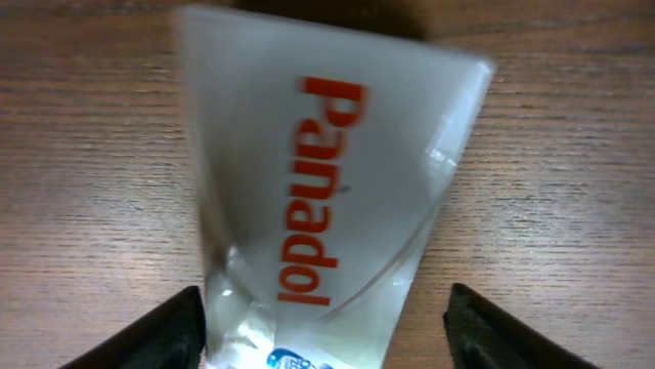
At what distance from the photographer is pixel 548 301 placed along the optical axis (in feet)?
0.367

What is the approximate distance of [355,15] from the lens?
0.074 metres

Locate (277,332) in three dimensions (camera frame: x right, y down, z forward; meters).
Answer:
(-0.014, 0.042, 0.094)

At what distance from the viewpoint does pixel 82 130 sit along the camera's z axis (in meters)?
0.089

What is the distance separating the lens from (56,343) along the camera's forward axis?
5.14 inches

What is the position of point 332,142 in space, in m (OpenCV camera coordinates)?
(0.001, -0.009, 0.073)

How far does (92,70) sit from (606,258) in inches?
6.12

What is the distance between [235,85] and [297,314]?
62 millimetres

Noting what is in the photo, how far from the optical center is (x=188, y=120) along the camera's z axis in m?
0.087

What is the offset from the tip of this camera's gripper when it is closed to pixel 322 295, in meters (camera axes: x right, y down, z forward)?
(-0.001, -0.004, -0.006)

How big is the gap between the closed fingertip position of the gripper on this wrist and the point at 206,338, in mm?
36

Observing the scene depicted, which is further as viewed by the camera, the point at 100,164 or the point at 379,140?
the point at 100,164

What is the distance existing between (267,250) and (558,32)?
85 millimetres

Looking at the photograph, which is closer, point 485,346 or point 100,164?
point 485,346

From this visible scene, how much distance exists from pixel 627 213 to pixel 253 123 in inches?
4.24

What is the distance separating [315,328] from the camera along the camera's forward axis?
94mm

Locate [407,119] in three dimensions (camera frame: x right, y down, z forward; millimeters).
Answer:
(17, -14, 72)

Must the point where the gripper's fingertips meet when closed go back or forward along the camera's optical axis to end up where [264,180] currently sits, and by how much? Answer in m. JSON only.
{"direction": "back", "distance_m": 0.018}

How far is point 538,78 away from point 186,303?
0.103m

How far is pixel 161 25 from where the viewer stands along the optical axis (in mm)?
76

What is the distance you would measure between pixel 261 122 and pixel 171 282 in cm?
7.4

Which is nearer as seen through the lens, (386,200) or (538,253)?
(386,200)

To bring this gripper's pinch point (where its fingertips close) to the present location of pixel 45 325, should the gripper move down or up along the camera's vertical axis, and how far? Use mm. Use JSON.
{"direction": "down", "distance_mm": 20}

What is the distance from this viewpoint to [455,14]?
0.073 meters

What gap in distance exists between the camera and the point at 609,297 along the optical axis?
11.0 centimetres
